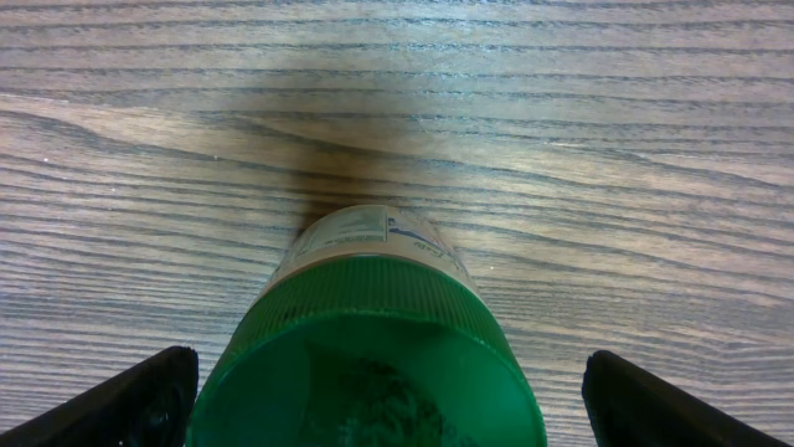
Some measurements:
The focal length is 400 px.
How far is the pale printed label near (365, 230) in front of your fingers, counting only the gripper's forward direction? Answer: About 2.9 centimeters, forward only.
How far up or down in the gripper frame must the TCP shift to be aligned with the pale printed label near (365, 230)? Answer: It's 2.2 centimeters up in the gripper's frame.
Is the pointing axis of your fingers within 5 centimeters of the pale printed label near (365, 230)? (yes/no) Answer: yes
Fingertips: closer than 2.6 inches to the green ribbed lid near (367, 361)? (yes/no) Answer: yes
